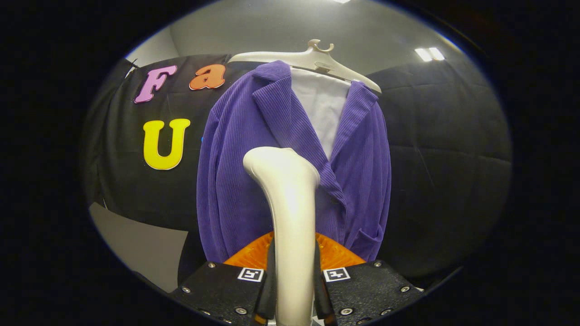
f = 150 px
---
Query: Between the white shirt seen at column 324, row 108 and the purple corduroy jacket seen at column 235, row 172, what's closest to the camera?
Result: Pretty sure it's the purple corduroy jacket.
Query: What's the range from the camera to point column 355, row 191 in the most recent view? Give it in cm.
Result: The camera is 24.6 centimeters from point column 355, row 191 in the most recent view.
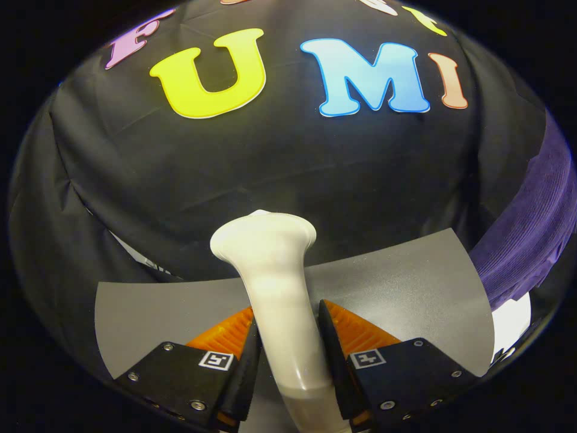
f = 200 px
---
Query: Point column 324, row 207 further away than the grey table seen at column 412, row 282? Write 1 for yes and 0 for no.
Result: 1
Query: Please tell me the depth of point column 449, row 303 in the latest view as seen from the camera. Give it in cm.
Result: Somewhere near 12.4 centimeters.
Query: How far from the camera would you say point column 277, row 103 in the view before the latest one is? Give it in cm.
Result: Around 19.0 centimeters.
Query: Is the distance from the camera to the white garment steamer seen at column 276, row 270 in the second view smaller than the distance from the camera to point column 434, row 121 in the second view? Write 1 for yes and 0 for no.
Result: 1
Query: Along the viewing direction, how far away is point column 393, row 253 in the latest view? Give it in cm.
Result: It's about 17.8 centimeters away.
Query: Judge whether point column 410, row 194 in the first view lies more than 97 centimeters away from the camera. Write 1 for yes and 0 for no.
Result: 0
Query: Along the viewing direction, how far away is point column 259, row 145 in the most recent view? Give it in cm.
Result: Its depth is about 52.1 centimeters.
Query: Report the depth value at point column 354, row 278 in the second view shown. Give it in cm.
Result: About 17.0 centimeters from the camera.
